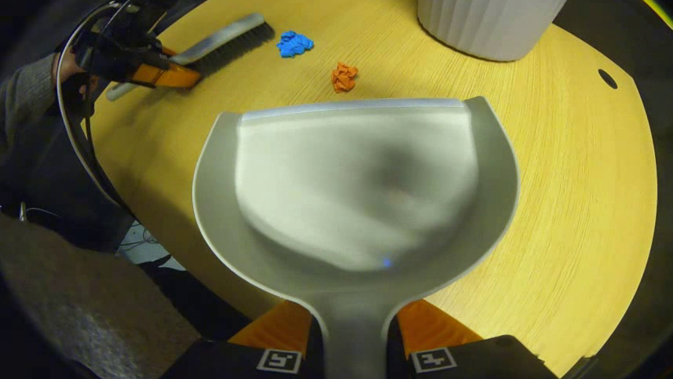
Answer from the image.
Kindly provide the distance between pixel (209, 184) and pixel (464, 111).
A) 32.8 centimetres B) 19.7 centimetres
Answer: B) 19.7 centimetres
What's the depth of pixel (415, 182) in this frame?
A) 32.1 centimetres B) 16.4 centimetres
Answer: B) 16.4 centimetres
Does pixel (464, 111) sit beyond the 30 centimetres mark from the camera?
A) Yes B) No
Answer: B) No
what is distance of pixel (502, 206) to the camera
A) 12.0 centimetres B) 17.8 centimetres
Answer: A) 12.0 centimetres
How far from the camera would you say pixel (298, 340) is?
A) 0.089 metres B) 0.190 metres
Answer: A) 0.089 metres
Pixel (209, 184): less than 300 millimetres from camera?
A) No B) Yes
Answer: B) Yes
